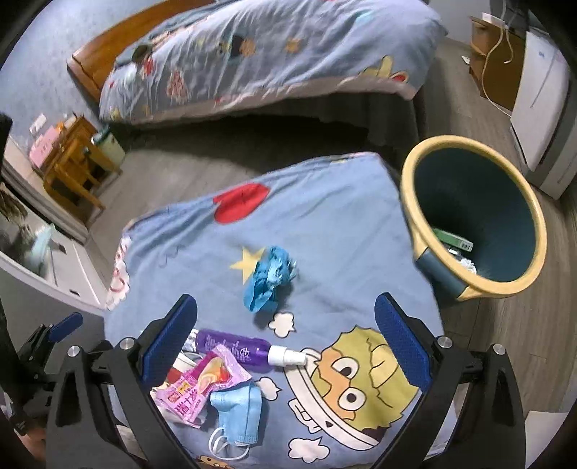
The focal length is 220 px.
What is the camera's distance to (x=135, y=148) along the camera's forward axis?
1.18 m

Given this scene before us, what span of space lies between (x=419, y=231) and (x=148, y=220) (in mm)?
433

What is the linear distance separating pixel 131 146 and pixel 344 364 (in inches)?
69.01

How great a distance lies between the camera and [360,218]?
0.27 meters

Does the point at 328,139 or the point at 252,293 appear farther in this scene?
the point at 328,139

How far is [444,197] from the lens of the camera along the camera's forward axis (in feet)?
1.13

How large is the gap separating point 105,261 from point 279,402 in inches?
37.39

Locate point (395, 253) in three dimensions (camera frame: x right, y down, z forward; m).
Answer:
(0.126, 0.020, 0.233)

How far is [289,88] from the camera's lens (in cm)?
39.7

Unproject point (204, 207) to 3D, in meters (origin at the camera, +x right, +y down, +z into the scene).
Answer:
(-0.128, -0.044, 0.331)

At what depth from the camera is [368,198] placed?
0.27 m

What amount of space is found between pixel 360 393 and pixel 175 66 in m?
0.98

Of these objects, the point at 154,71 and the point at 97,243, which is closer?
the point at 154,71

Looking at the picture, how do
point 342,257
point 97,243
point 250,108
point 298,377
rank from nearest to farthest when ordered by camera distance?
point 298,377, point 342,257, point 250,108, point 97,243

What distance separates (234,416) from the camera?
0.17 meters

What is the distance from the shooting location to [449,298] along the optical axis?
190mm

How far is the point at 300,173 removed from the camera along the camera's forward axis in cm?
32.0

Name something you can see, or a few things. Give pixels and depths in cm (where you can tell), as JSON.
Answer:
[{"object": "white appliance", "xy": [537, 97]}, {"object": "blue glove", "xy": [269, 283], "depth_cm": 22.6}, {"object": "yellow-rimmed dark blue bin", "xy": [476, 213]}, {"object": "purple spray bottle", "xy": [234, 348], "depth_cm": 20.6}, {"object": "pink wrapper", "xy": [202, 386], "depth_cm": 18.4}, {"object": "sheet", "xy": [343, 231], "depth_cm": 26.6}]
